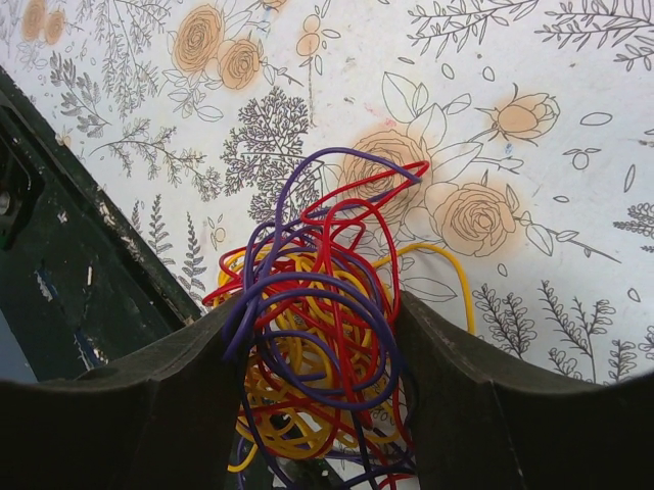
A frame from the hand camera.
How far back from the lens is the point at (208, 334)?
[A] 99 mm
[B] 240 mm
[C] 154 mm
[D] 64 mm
A
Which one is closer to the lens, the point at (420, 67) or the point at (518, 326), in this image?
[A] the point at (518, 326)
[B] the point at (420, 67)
A
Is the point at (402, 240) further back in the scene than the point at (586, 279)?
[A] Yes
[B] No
A
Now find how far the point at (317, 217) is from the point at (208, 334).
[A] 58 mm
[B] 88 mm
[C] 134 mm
B
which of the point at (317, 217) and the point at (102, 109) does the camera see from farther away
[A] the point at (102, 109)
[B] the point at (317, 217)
A
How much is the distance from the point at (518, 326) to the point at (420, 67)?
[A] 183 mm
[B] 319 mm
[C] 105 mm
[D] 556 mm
C
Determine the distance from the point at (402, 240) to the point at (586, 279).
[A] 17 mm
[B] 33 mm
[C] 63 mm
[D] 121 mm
C
